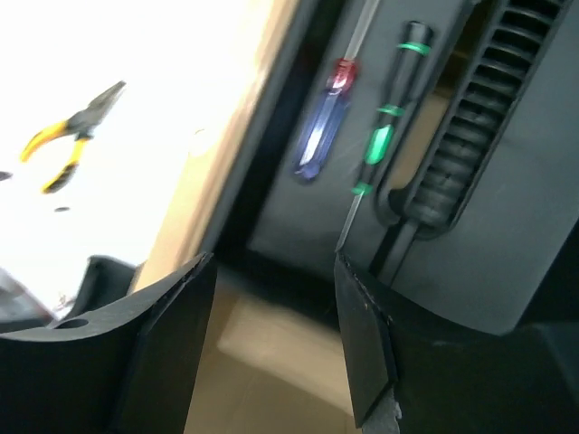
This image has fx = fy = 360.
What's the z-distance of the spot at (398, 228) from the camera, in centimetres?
Maybe 20.2 cm.
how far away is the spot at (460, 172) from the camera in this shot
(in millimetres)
The spot at (460, 172) sits about 162 mm away.
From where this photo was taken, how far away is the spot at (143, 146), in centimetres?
37.4 cm or so.
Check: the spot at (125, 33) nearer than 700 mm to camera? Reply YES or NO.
YES
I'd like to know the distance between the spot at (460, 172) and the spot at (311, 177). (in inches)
The distance is about 3.5 in.
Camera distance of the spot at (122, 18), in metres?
That's 0.362 m.
